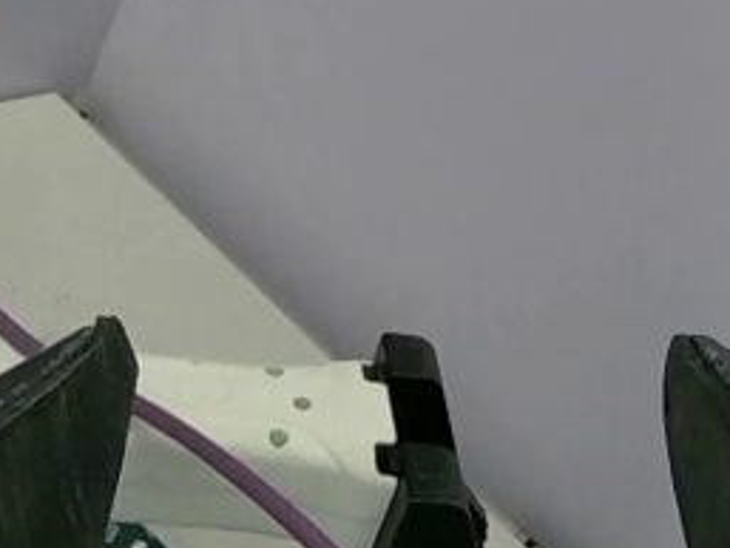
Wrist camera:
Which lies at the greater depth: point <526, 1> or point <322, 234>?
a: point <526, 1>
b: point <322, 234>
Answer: b
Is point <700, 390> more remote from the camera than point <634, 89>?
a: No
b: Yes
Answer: a
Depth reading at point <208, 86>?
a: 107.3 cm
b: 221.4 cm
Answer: a
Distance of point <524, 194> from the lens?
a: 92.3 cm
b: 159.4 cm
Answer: a
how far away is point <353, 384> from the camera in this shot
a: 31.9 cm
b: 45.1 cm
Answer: b
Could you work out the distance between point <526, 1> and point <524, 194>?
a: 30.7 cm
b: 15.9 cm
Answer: b
